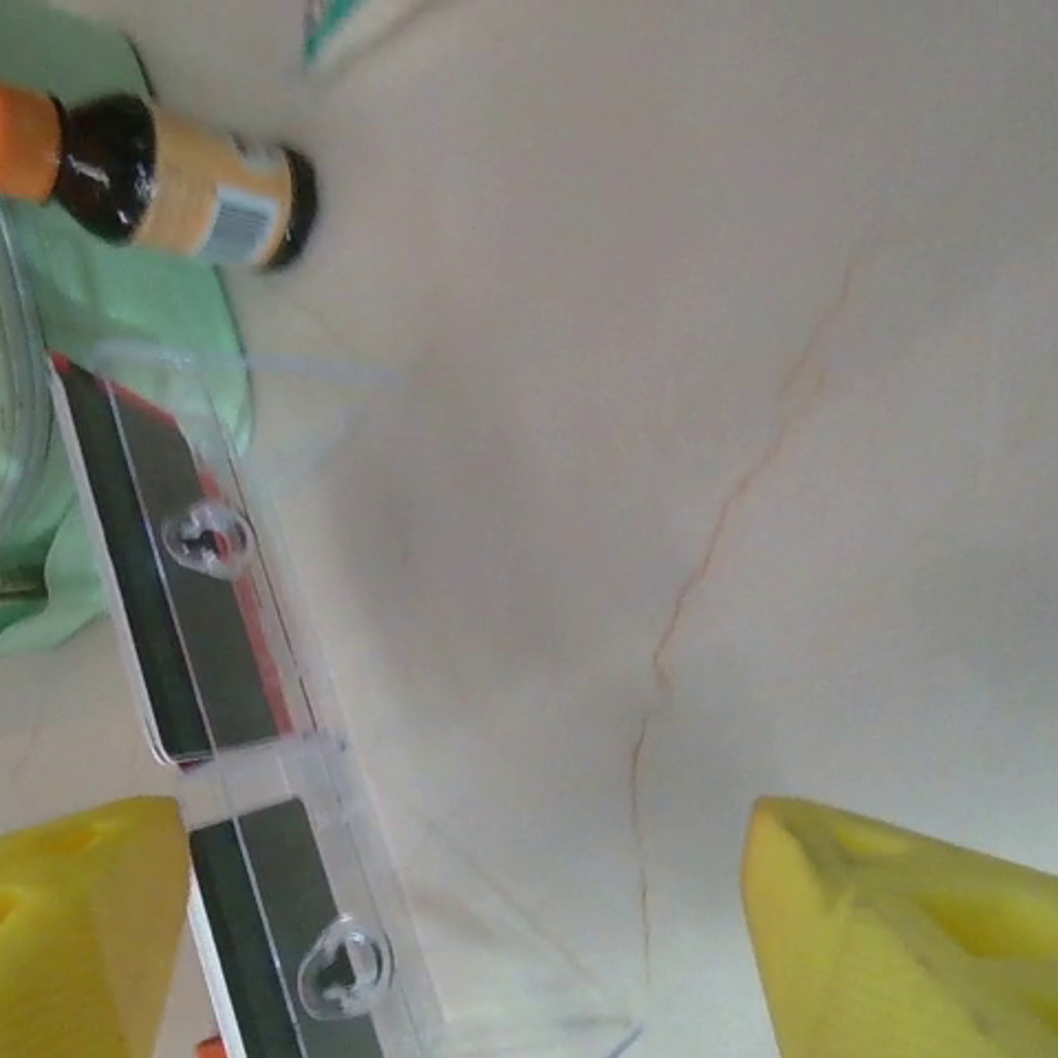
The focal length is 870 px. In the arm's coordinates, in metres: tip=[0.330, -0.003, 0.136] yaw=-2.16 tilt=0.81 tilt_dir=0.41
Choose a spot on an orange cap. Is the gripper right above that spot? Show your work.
Orange cap: at (14, 142)
Spot straight below the gripper: (848, 658)
Offset right in the picture ~ -0.185 m
Offset up in the picture ~ 0.128 m
Picture right, in the arm's axes = (cos(yaw), sin(yaw)) = (cos(-2.16), sin(-2.16)) = (-0.556, -0.831)
Picture up, in the arm's axes = (-sin(yaw), cos(yaw)) = (0.831, -0.556)
Move = offset right * picture right + offset up * picture up = -0.185 * (-0.556, -0.831) + 0.128 * (0.831, -0.556) = (0.209, 0.083) m
New position = tip + move = (0.330, -0.003) + (0.209, 0.083) = (0.539, 0.080) m
Distance to move = sqrt(0.209**2 + 0.083**2) = 0.225 m
Lined up (within 0.02 m)? 0.225 >= 0.02, so no
